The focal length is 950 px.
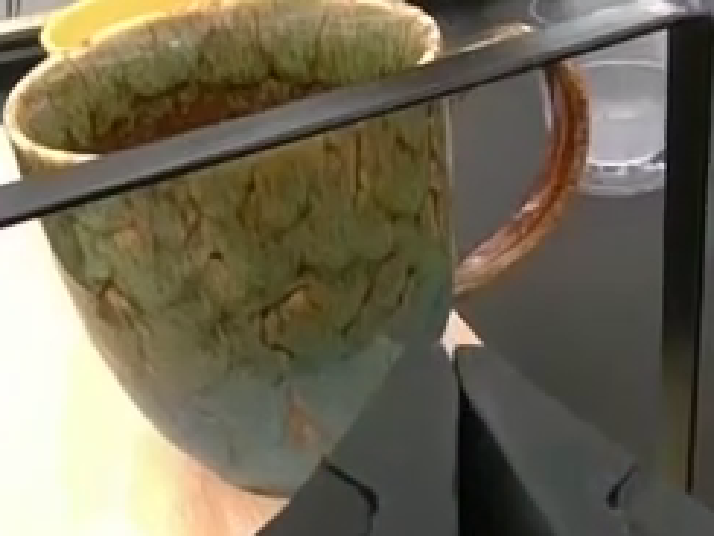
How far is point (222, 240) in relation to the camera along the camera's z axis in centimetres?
18.7

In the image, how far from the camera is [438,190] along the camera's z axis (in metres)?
0.202

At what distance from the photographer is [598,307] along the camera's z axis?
1.252ft

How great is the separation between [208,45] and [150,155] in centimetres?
14.1

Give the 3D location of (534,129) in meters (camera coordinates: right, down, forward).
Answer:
(0.098, -0.077, 0.516)

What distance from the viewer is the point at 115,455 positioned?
28.8 cm

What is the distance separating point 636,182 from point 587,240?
5.0 centimetres

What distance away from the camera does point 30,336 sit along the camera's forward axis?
35.3cm

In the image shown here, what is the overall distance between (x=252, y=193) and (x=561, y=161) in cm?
9.3

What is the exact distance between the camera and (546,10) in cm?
67.8

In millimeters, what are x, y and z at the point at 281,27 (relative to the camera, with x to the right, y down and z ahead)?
(-21, -67, 261)

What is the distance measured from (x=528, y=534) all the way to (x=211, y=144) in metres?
0.077

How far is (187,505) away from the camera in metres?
0.262

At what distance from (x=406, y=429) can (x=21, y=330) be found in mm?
305

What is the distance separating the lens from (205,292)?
195mm

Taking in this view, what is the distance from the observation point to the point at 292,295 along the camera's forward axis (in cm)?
19.4

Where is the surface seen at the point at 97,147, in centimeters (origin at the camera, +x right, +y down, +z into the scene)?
(-6.8, -3.2, 24.8)
